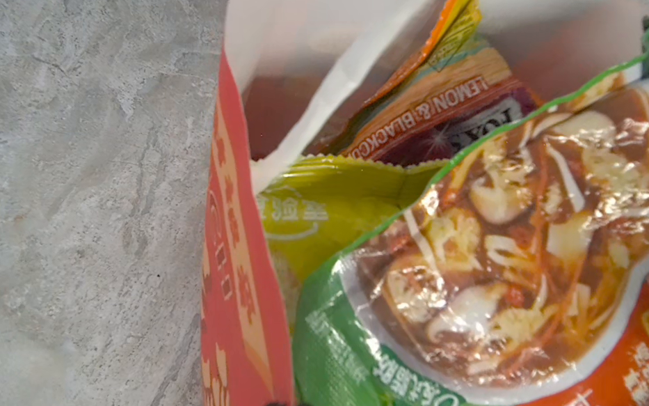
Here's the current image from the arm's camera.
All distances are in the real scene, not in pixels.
How much is the distance from the spot at pixel (483, 111) to the spot at pixel (609, 187)? ~4.2cm
What depth would a depth sensor at the camera report for the spot at pixel (83, 189)? ~34.2cm
What distance separates the spot at pixel (163, 124) from the camera? ~37.1cm
